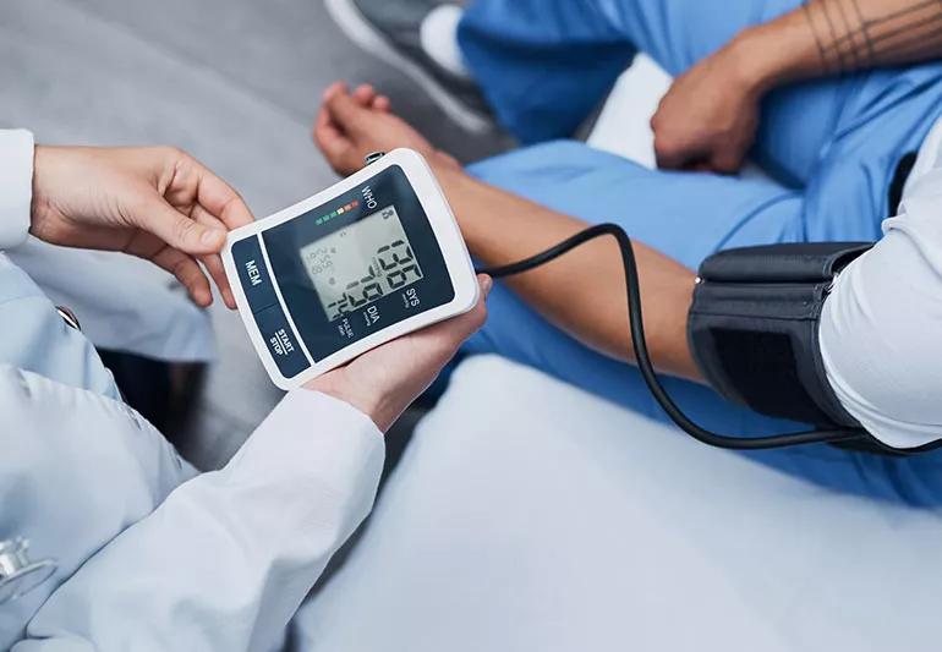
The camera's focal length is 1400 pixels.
Of the spot at (389, 280) and the spot at (201, 410), which lies nearer to the camera?
=> the spot at (389, 280)
Depth estimate for the white device housing seen at (392, 330), please.
=> approximately 0.827 m
How far from the camera would you say the blood pressure monitor seen at (350, 269) is?
=> approximately 0.836 m
